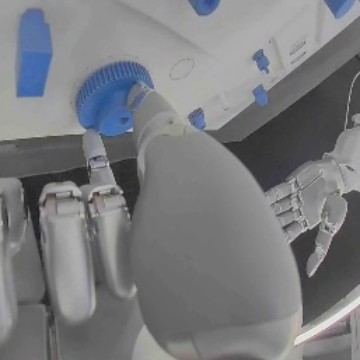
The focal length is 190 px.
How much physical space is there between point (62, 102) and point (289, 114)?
1.019 metres

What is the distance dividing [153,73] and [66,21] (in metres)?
0.080

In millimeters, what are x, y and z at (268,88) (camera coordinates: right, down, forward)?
(174, -136, 332)

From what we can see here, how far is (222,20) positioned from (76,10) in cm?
8.6

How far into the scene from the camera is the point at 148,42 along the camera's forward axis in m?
0.109

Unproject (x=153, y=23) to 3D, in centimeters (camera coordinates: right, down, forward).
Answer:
(-1.4, -7.4, 9.6)

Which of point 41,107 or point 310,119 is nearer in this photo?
point 41,107

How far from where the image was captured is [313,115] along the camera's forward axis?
808 millimetres

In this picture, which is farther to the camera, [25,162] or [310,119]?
[310,119]

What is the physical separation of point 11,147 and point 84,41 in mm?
112

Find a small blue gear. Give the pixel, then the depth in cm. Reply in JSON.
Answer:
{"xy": [108, 97], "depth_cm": 12.0}

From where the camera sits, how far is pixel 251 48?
0.567 ft

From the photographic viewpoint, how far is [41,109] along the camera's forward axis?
0.106 meters

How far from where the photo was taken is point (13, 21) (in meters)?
0.049

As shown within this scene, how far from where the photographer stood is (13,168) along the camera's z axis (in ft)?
0.478

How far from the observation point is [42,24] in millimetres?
53

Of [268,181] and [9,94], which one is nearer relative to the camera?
[9,94]

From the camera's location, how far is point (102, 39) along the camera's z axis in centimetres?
8.9
